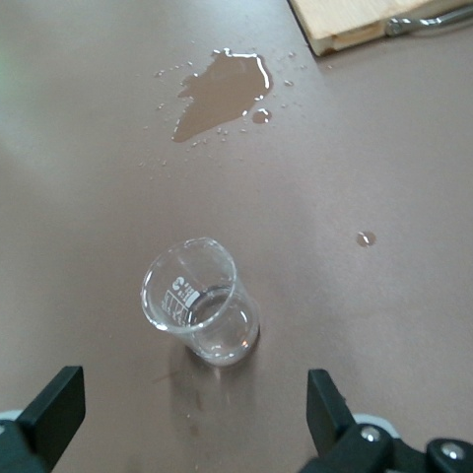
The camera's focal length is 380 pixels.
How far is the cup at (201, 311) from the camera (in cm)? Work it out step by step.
Real size: about 7.4 cm
Endpoints: (169, 249), (229, 365)
Size in pixels = sqrt((229 - 169)^2 + (365 - 249)^2) = 131 px
Depth = focal length * real size / size in pixels = 380 * 7.4 / 131 = 21.5 cm
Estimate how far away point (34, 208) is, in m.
0.347
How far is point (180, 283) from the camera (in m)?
0.225
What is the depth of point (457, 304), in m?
0.198
